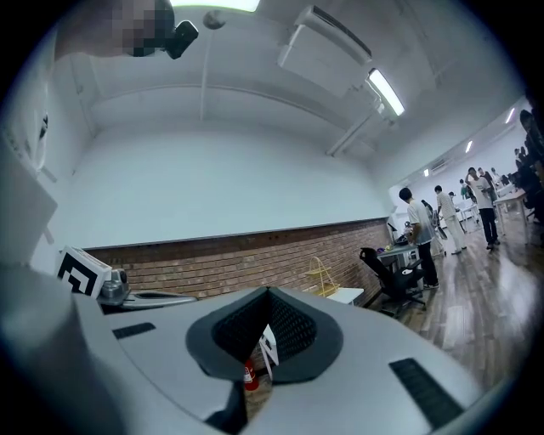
(1) Is pixel 371,132 less than 5 m away from where the picture was taken? Return a boolean.
Solution: true
(2) From the viewpoint of this shot, is pixel 218,242 under 0.6 m away? Return a boolean.
Solution: false
(3) Which one's nearer, pixel 320,213 or pixel 201,206? Tell me briefly.
Solution: Of pixel 320,213 and pixel 201,206, the camera is closer to pixel 201,206.
(4) Quick one: depth of pixel 270,263 (metres)? No need to be exact. Tell me briefly.
Solution: Pixel 270,263 sits 1.2 m from the camera.
